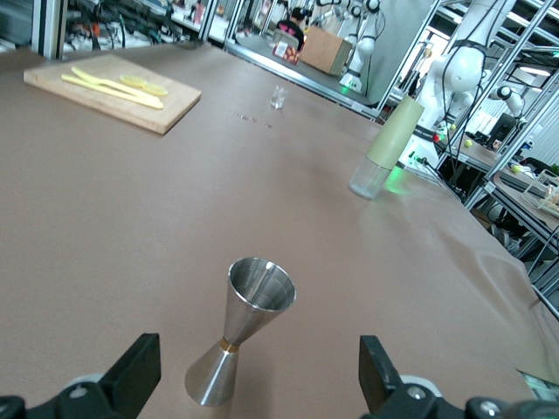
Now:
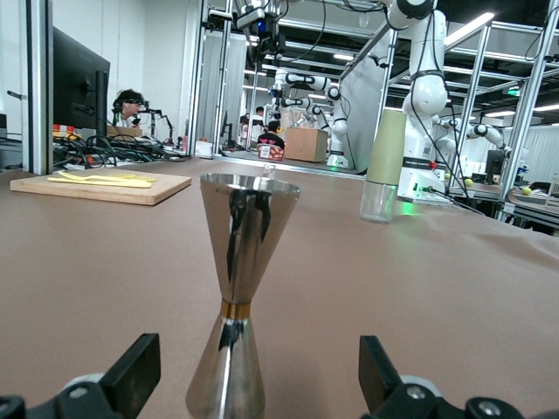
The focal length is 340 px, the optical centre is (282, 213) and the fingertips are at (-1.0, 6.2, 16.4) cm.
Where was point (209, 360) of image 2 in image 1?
[204, 367]
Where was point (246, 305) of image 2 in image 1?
[237, 346]
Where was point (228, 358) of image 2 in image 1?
[216, 373]
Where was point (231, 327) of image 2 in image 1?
[224, 355]
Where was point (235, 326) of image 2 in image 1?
[227, 356]
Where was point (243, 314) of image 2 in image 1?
[234, 350]
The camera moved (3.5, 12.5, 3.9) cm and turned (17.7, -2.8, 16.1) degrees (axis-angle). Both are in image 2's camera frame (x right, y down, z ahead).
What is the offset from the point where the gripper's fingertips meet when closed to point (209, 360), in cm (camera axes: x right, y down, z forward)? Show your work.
In image 1: (204, 367)
Lens distortion: small
Without the rotation = (204, 367) rotated by (-17.7, 2.8, -16.1) degrees = (278, 535)
Shift in y = 535 - 360 = 175 px
Pixels from centre = 535 - 213 = 322 px
Depth = (focal length · move down - pixels from centre · move ahead) / shift = (340 · 12.5 - 322 · 3.9) / 175 = (4250 - 1255.8) / 175 = 2994.2 / 175 = 17.1 cm
Right of the camera = (x - centre x) · depth / focal length = (209 - 282) · 17.1 / 340 = -3.7 cm
Down from the camera = (y - centre y) · depth / focal length = (360 - 213) · 17.1 / 340 = 7.4 cm
Offset = (right, down, depth) - fingertips = (-3.7, 7.4, 17.1) - (-1.0, 6.2, 16.4) = (-2.7, 1.2, 0.7) cm
Between the fingers? maybe
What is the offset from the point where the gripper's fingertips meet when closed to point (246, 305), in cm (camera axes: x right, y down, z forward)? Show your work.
In image 1: (237, 346)
Lens distortion: small
Without the rotation = (237, 346) rotated by (-17.7, 2.8, -16.1) degrees = (309, 494)
Shift in y = 494 - 305 = 189 px
Pixels from centre = 494 - 213 = 281 px
Depth = (focal length · move down - pixels from centre · move ahead) / shift = (340 · 12.5 - 281 · 3.9) / 189 = (4250 - 1095.9) / 189 = 3154.1 / 189 = 16.7 cm
Right of the camera = (x - centre x) · depth / focal length = (246 - 282) · 16.7 / 340 = -1.8 cm
Down from the camera = (y - centre y) · depth / focal length = (305 - 213) · 16.7 / 340 = 4.5 cm
Offset = (right, down, depth) - fingertips = (-1.8, 4.5, 16.7) - (-1.0, 6.2, 16.4) = (-0.8, -1.7, 0.3) cm
Between the fingers? maybe
